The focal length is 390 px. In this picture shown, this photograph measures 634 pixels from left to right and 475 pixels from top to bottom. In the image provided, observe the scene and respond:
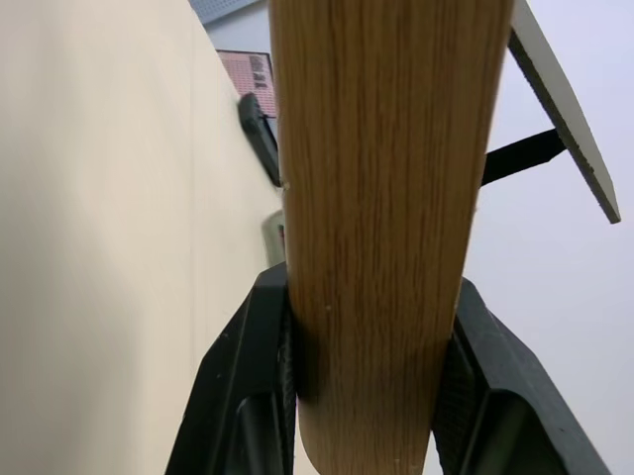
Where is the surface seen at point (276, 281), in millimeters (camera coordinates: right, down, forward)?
(-7, 9, 79)

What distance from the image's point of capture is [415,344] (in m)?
0.07

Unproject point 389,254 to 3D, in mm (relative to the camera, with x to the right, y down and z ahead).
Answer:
(12, 3, 60)

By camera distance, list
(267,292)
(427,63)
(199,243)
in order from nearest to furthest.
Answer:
(427,63), (267,292), (199,243)

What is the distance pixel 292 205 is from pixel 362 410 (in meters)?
0.04

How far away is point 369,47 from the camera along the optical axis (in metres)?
0.05

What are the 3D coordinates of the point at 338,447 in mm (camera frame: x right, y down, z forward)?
(5, 46, 85)

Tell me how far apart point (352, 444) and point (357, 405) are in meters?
0.01

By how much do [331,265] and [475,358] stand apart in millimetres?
27

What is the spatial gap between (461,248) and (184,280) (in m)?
0.25

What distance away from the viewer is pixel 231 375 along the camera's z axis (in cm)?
5.9

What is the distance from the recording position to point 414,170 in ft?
0.18

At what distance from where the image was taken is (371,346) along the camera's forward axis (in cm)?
6.8

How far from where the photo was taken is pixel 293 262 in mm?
65

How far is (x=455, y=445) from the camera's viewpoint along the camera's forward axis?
65mm

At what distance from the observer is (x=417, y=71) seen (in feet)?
0.17

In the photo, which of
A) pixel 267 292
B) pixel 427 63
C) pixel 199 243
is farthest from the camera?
pixel 199 243

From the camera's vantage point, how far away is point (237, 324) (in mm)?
68

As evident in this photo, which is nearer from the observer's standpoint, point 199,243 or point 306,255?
point 306,255

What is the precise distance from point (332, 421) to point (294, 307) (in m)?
0.03

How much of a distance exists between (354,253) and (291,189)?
0.01 meters

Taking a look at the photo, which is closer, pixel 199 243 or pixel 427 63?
pixel 427 63
